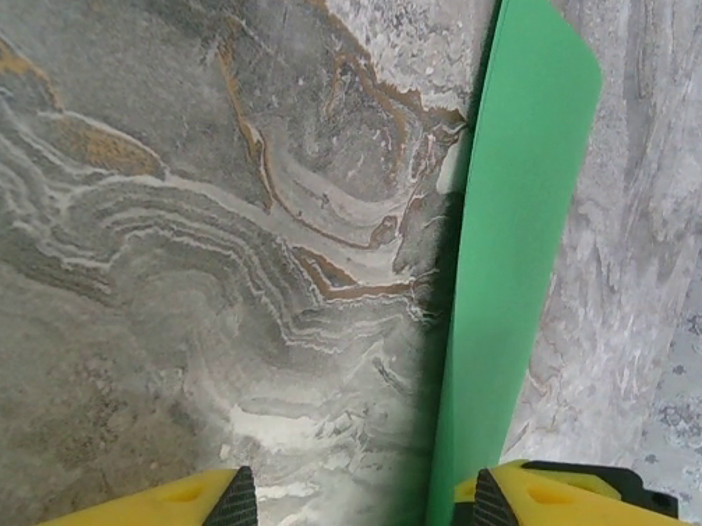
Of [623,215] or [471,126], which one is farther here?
[623,215]

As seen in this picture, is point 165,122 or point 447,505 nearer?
point 165,122

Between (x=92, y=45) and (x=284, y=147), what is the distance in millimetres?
34

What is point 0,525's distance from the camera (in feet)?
0.23

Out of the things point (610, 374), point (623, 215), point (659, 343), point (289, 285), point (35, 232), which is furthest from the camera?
point (659, 343)

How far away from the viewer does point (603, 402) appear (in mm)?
382

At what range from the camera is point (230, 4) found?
8.0cm

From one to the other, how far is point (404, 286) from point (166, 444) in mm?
68

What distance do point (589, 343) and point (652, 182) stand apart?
10.8cm

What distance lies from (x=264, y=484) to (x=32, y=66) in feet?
0.28

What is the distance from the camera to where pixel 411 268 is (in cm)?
13.5

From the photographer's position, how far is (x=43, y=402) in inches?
2.80

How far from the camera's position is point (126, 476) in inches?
3.29

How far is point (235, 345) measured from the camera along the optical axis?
9.6 centimetres

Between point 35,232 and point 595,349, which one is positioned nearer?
point 35,232

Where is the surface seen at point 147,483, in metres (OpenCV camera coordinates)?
(-0.033, 0.036, 0.087)

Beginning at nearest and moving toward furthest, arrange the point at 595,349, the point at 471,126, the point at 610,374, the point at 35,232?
the point at 35,232, the point at 471,126, the point at 595,349, the point at 610,374

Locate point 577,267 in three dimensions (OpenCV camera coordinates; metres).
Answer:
(0.103, 0.002, 0.247)

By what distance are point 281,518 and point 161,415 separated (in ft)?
0.15

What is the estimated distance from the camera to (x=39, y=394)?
0.07 m

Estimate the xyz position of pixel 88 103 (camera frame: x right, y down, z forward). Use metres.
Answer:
(-0.032, -0.019, 0.068)

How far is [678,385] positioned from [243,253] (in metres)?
0.71

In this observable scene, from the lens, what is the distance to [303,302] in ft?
0.35
